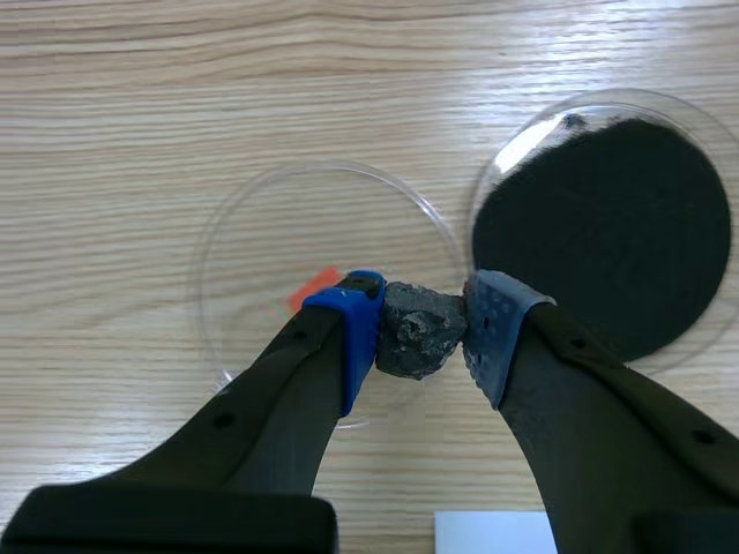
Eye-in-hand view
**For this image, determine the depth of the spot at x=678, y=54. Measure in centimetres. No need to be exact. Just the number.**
15

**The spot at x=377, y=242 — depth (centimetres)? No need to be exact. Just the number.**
16

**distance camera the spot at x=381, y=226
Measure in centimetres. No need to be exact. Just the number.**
16

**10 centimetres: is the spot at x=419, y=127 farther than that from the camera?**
yes

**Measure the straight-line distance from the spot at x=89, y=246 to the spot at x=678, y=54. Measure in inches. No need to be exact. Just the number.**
9

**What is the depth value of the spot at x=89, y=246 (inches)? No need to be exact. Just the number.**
7

